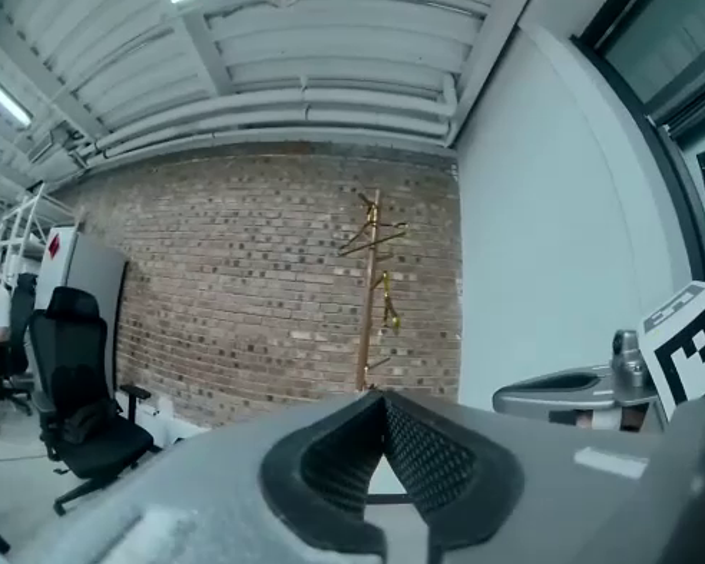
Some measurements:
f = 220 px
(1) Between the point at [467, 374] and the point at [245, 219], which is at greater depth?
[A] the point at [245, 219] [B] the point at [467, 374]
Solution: [A] the point at [245, 219]
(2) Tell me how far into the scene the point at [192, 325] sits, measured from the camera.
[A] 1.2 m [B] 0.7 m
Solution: [A] 1.2 m
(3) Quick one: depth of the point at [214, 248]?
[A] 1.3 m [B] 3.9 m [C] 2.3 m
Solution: [A] 1.3 m
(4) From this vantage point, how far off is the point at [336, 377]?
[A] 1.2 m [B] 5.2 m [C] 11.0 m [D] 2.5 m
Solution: [A] 1.2 m
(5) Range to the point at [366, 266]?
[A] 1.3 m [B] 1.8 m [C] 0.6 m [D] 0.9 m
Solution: [A] 1.3 m
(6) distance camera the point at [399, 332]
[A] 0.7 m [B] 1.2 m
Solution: [B] 1.2 m
